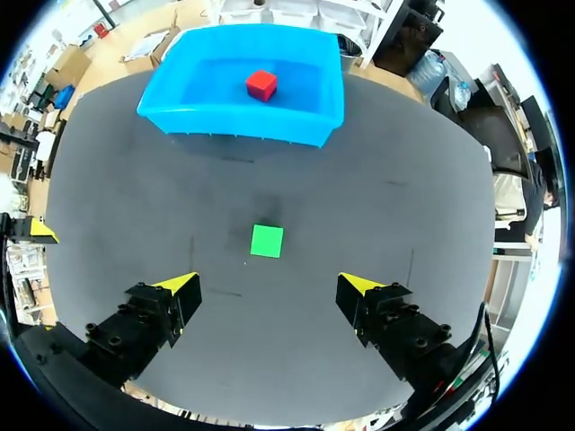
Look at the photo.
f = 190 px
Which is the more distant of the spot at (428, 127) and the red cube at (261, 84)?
spot at (428, 127)
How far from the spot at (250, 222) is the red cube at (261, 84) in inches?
6.6
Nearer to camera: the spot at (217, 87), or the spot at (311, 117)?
spot at (311, 117)
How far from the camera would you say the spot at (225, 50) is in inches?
8.3
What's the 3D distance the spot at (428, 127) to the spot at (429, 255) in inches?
8.6
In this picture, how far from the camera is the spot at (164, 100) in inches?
7.5
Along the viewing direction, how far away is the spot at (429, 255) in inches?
8.3
